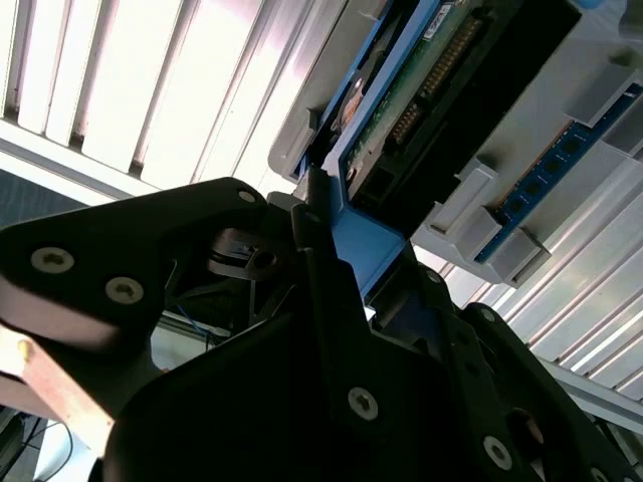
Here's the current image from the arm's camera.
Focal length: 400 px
Q1. Tell me which of pixel (x=168, y=408) and pixel (x=581, y=403) is more distant from the lens.
A1. pixel (x=581, y=403)

Q2. Work out how far pixel (x=84, y=149) is from pixel (x=427, y=313). In mm, please. Just the number.
A2. 256

Q3. 65 mm: is pixel (x=427, y=313) farther than that from the camera?
A3. yes

